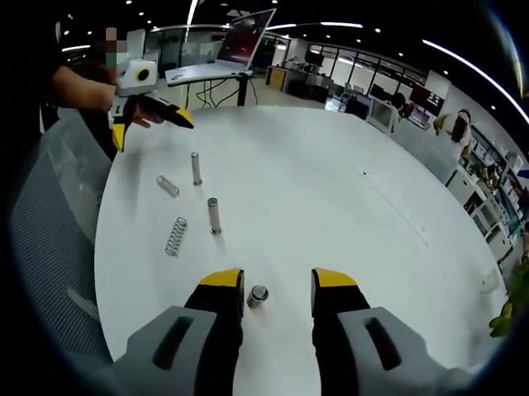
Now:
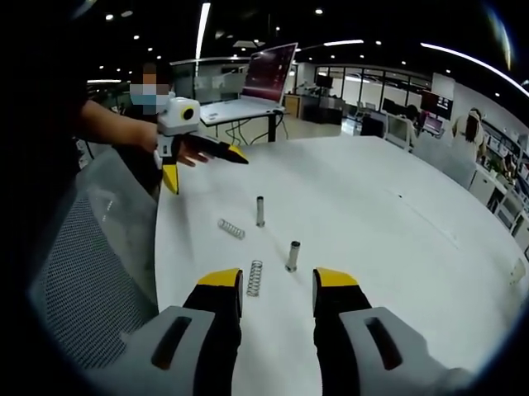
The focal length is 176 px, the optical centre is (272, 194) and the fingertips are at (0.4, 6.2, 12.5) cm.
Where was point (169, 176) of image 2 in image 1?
[117, 135]
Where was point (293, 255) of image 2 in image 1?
[212, 214]
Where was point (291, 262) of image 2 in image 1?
[213, 223]
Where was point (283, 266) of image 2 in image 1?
[210, 228]
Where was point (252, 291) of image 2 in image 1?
[171, 249]
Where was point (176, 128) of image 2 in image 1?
[130, 89]
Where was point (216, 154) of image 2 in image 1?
[165, 117]
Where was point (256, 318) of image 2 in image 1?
[175, 278]
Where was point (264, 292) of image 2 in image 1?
[184, 252]
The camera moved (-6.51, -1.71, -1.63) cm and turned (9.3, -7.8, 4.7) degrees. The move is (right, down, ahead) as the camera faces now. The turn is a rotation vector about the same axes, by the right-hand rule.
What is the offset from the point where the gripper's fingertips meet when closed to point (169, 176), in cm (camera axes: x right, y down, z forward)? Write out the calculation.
Match in image 1: (117, 135)
Lens distortion: too large to triangulate
Estimated depth ~ 22.7 cm
Right of the camera ~ -15.1 cm
Down from the camera ~ -2.6 cm
From the fingertips = (right, down, depth) - fingertips = (-15.1, -2.6, 22.7) - (0.4, 6.2, 12.5) = (-15.5, -8.8, 10.2) cm
Would closing now pinch that exact spot? no
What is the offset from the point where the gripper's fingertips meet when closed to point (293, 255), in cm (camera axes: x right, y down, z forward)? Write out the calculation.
Match in image 1: (212, 214)
Lens distortion: small
Corrected for the turn = (212, 214) rotated by (-9.3, 7.8, -4.7) degrees = (239, 246)
Parallax in x = 239 - 293 = -54 px
Pixels from centre = 239 - 272 = -33 px
Depth = (focal length * move right - pixels from centre * move ahead) / parallax = (176 * (-6.51) - (-33) * (-1.63)) / (-54) = (-1145.76 - 53.79) / (-54) = -1199.55 / (-54) = 22.2 cm
Right of the camera ~ 2.8 cm
Down from the camera ~ 8.0 cm
From the fingertips = (right, down, depth) - fingertips = (2.8, 8.0, 22.2) - (0.4, 6.2, 12.5) = (2.4, 1.8, 9.7) cm
Would closing now pinch that exact spot? no
